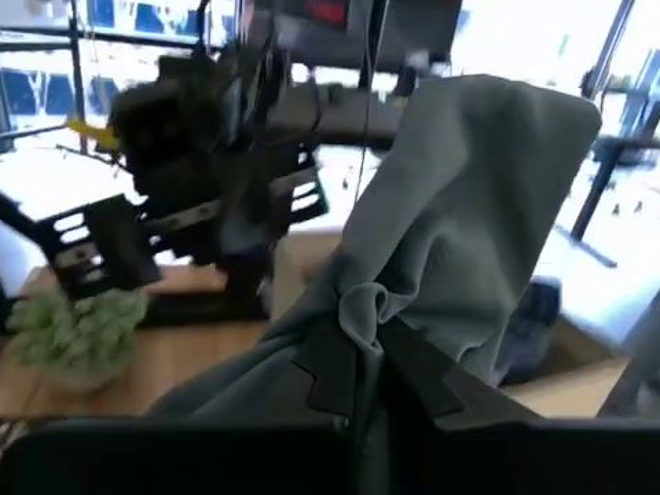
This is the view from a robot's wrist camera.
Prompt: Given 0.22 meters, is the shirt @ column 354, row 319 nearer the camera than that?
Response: Yes

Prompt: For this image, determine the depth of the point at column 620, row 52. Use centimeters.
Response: 355.4 centimeters

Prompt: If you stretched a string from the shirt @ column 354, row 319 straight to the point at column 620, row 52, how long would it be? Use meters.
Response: 4.431 meters

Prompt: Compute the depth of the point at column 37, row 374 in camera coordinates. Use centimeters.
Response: 58.2 centimeters

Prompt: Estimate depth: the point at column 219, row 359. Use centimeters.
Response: 65.4 centimeters

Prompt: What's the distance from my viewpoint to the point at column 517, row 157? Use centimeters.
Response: 13.3 centimeters

